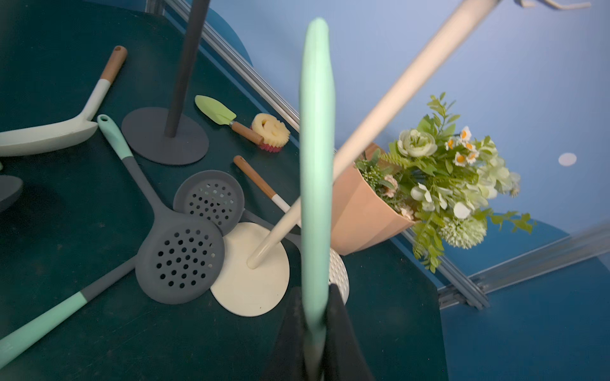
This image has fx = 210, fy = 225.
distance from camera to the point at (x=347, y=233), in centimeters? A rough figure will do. 41
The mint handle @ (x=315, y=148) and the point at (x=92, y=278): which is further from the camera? point at (x=92, y=278)
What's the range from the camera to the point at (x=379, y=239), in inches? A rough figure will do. 16
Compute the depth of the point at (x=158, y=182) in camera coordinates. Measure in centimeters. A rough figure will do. 35
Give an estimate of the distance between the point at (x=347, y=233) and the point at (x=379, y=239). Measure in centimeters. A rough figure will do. 6
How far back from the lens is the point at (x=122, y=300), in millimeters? 244
